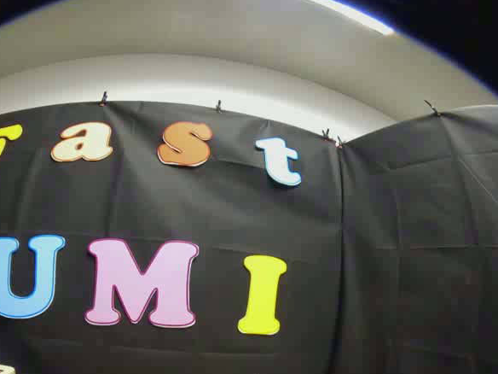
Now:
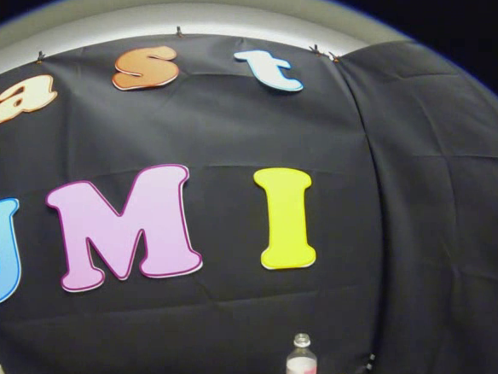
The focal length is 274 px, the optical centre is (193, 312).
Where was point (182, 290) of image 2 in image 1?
[176, 338]
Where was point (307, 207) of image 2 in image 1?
[279, 289]
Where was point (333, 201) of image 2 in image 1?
[301, 285]
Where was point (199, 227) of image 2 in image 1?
[197, 294]
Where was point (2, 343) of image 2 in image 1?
[18, 352]
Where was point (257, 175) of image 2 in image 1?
[247, 260]
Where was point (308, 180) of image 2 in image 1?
[284, 267]
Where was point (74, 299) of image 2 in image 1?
[92, 329]
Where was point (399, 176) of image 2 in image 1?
[361, 267]
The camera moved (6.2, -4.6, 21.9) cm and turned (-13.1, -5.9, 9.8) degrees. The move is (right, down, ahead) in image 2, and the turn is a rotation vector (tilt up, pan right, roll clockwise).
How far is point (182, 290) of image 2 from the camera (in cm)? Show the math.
Same point in image 1: (176, 338)
Lens distortion: small
With the camera's turn undone = (176, 338) rotated by (13.1, 5.9, -9.8) degrees = (204, 275)
Shift in x = 204 - 182 = 22 px
Pixels from centre = 204 - 193 = 11 px
Depth = (focal length * move right - pixels from centre * move ahead) / shift = (274 * 6.2 - 11 * 21.9) / 22 = (1698.8 - 240.9) / 22 = 1457.9 / 22 = 66.3 cm
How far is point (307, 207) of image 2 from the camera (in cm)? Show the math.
Same point in image 1: (279, 289)
Lens distortion: too large to triangulate
Depth by eye ~ 64.4 cm
